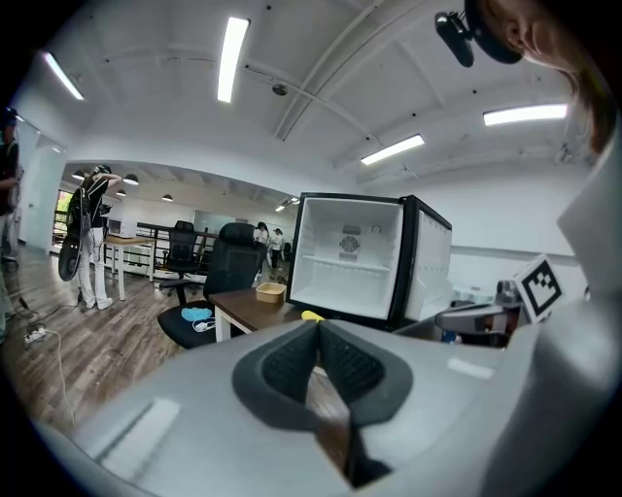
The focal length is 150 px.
Work out how far the corn seen at x=311, y=314 is from the camera's viewpoint.
~1.6 ft.
Work out how far the spot at pixel x=351, y=151 is from the camera's viewpoint.
~10.6 ft.
Work out how far the spot at pixel x=381, y=165 is from the camera's viewpoint.
~10.8 ft.
